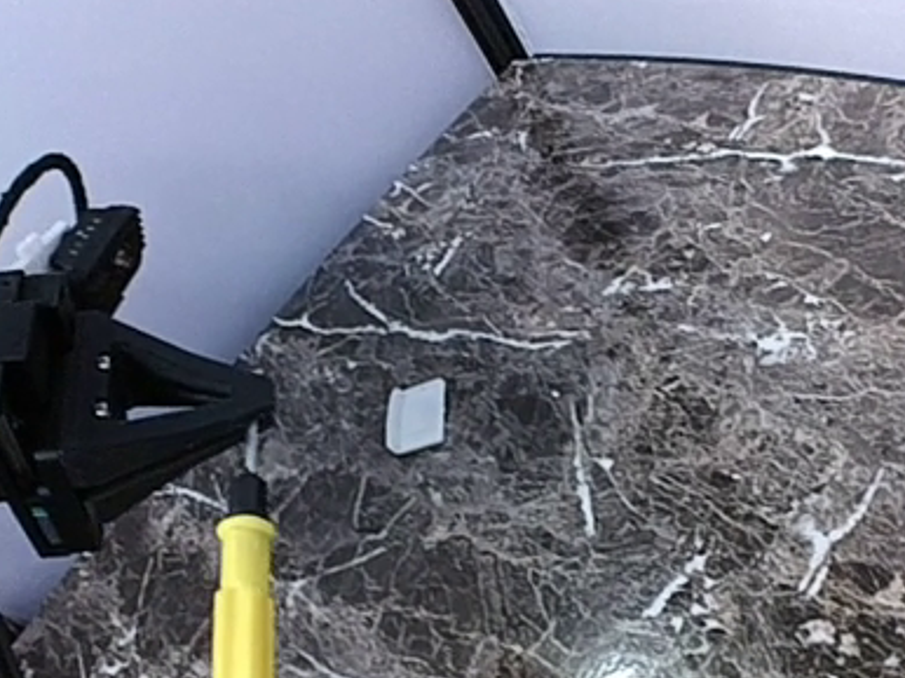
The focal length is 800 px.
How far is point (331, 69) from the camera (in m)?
0.656
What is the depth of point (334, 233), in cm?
71.1
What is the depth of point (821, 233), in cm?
42.0
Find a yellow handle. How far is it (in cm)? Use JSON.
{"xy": [245, 594], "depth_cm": 24.2}
